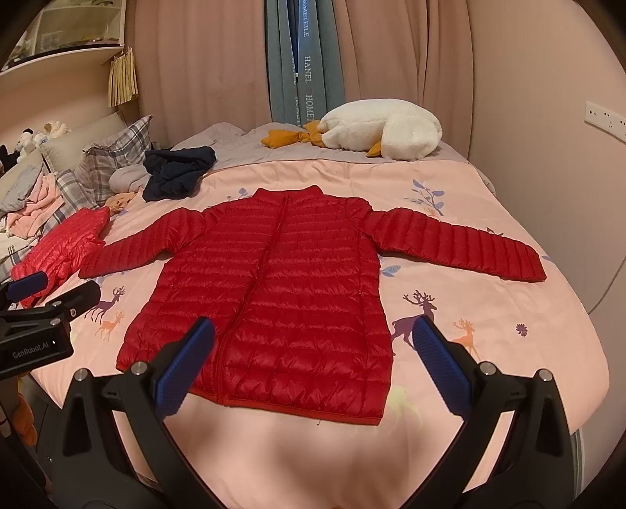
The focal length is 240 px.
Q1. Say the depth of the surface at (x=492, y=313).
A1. 12.0 inches

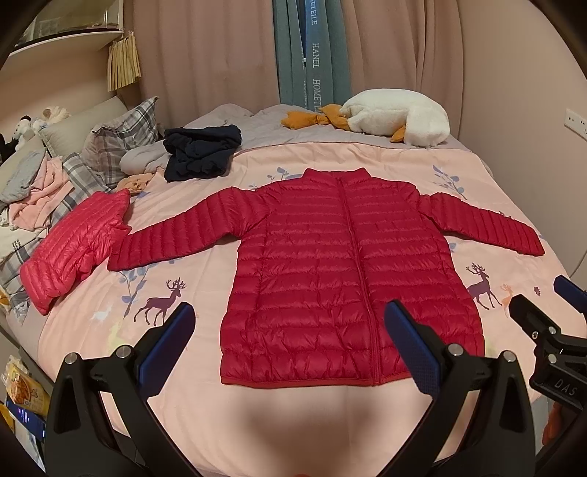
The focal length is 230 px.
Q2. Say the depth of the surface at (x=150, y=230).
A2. 19.9 inches

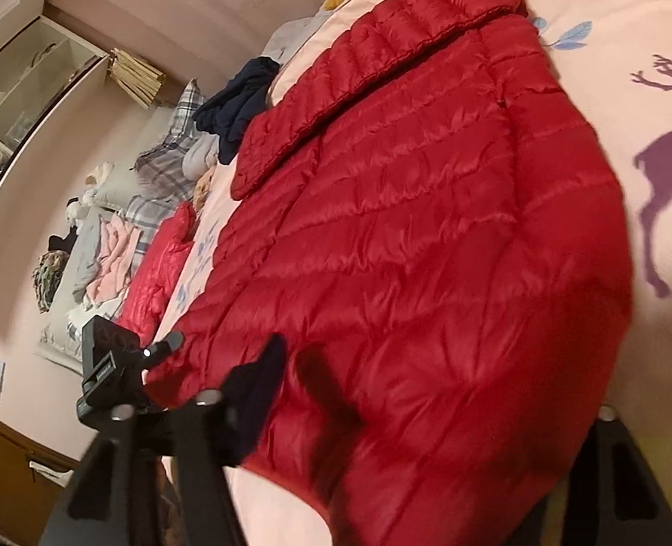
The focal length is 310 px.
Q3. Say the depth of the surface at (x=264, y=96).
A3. 27.1 inches

